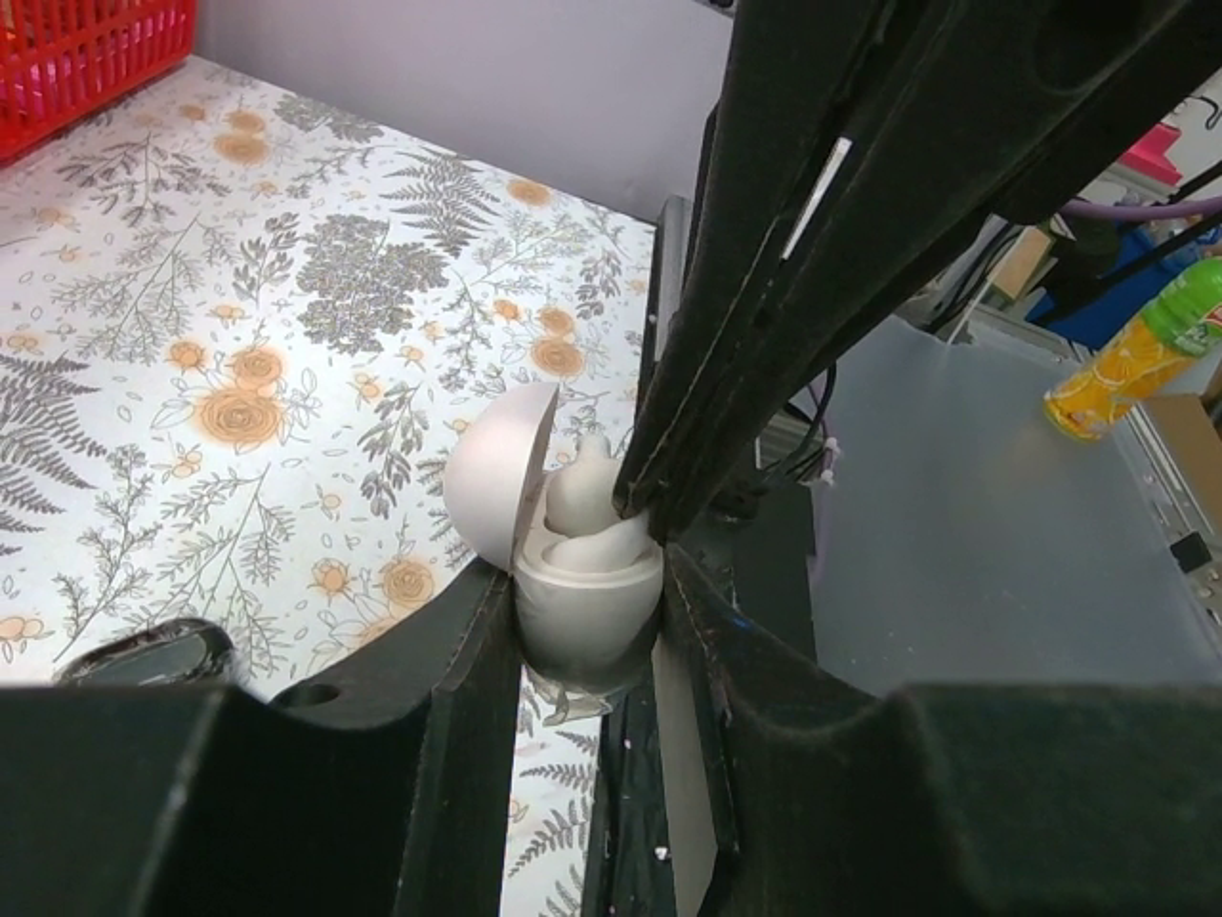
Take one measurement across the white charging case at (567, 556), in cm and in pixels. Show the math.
Physical size ≈ 5.0 cm
Edge pixels: (487, 407), (635, 681)
Size in pixels = √((635 − 487)² + (681 − 407)²) = 311 px
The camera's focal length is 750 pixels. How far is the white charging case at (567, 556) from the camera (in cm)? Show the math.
Depth = focal length × physical size ÷ size in pixels = 750 × 5.0 ÷ 311 = 12.1 cm
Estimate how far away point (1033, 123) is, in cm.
7.5
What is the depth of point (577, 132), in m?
0.71
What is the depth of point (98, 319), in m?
0.44
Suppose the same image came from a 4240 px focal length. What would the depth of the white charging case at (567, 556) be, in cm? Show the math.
Depth = focal length × physical size ÷ size in pixels = 4240 × 5.0 ÷ 311 = 68.2 cm
